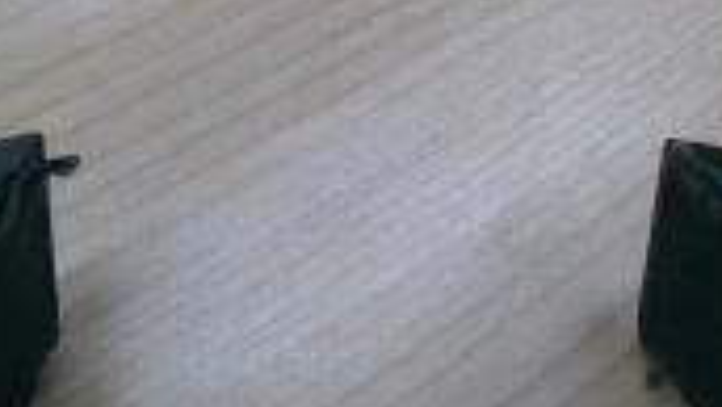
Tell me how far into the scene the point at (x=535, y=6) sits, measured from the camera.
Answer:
From the lens, the point at (x=535, y=6) is about 131 mm away.
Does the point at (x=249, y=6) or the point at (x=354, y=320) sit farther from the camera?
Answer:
Of the point at (x=249, y=6) and the point at (x=354, y=320), the one with the larger depth is the point at (x=249, y=6).
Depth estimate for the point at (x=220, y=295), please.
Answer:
Looking through the camera, the point at (x=220, y=295) is about 108 mm away.
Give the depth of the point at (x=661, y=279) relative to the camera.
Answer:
In this image, the depth of the point at (x=661, y=279) is roughly 96 mm.
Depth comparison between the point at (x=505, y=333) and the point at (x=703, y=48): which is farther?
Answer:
Between the point at (x=505, y=333) and the point at (x=703, y=48), the greater distance from the camera belongs to the point at (x=703, y=48).
